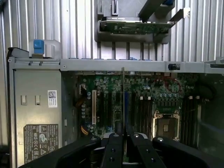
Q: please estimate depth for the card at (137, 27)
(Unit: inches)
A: 12.2
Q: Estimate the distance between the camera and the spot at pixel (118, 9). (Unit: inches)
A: 14.0
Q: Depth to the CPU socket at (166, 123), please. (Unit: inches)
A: 15.0
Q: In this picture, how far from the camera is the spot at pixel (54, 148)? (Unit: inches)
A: 8.3
